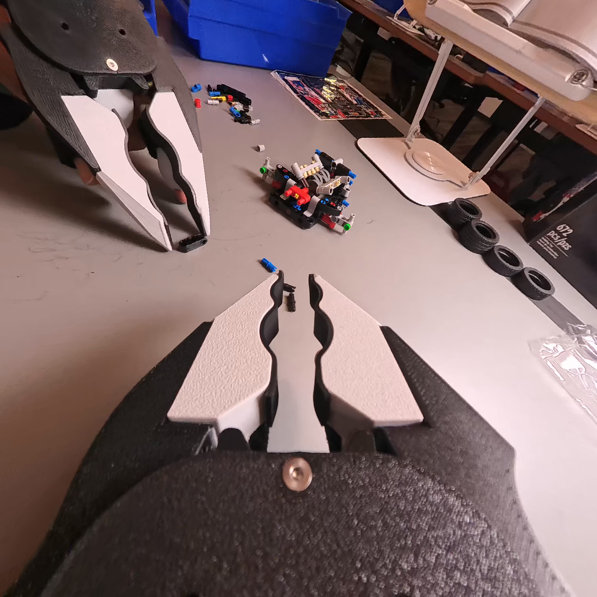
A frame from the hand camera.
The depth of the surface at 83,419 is 136 millimetres.
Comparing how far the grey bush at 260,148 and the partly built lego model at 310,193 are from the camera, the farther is the grey bush.
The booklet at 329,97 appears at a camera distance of 491 millimetres.
